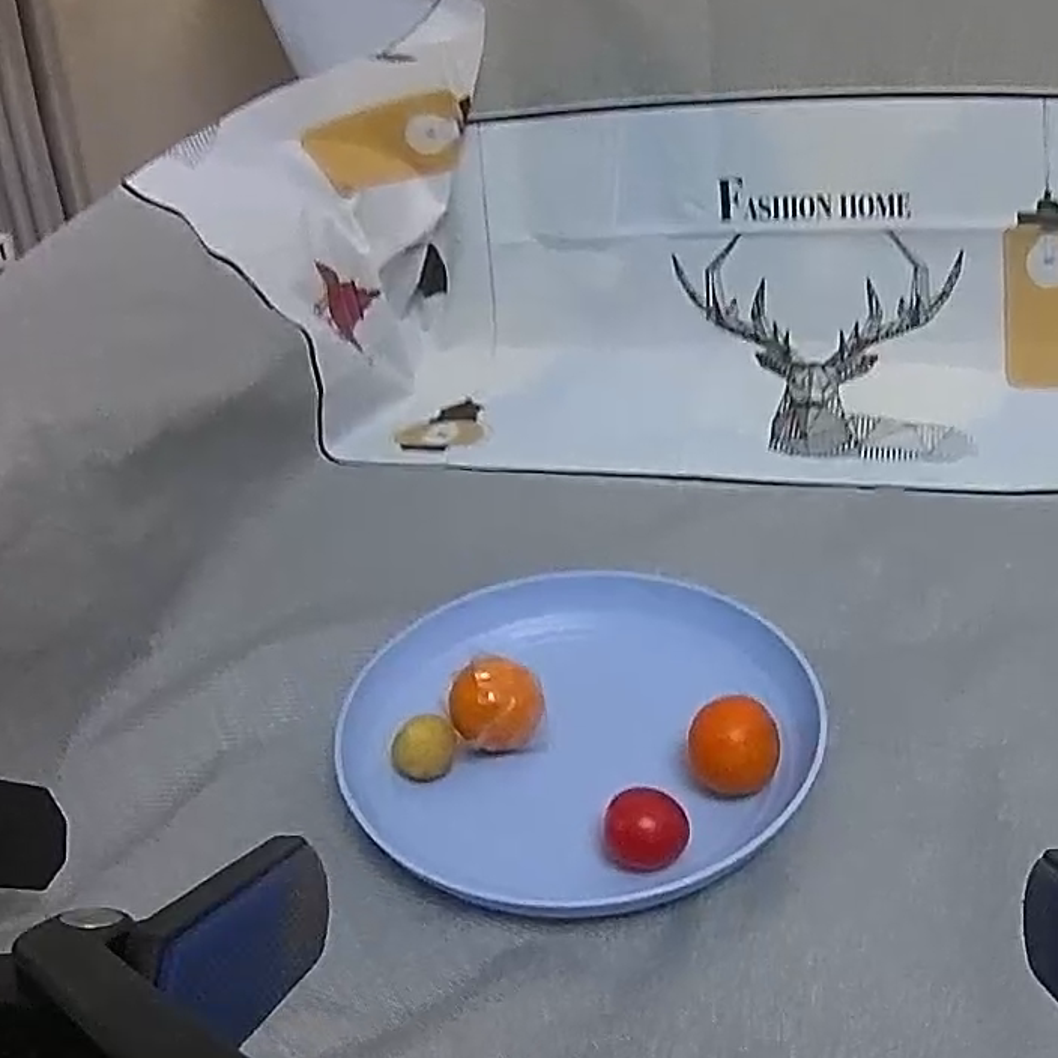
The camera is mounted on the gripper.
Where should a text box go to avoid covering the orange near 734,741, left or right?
Left
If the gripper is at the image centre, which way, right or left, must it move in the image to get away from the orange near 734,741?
Left
